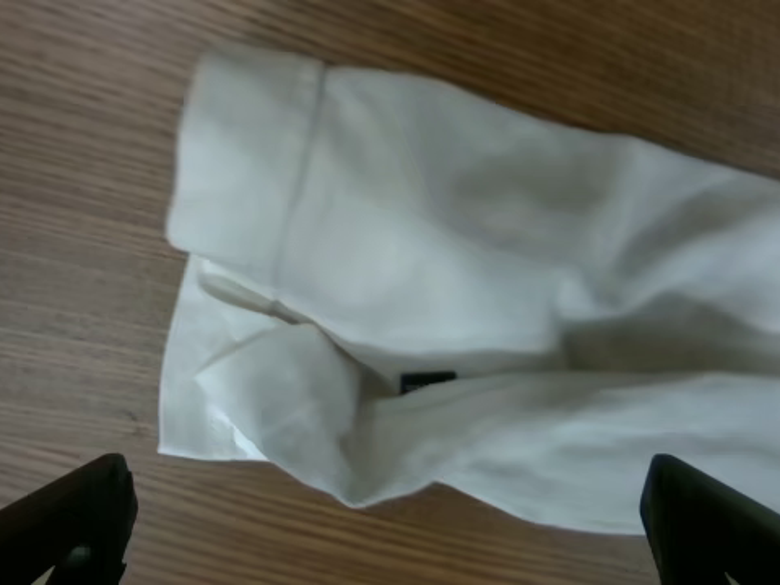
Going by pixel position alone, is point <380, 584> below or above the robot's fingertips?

Below.

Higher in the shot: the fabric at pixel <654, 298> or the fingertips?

The fabric at pixel <654, 298>.

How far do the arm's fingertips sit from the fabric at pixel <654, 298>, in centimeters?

11.8 centimeters.

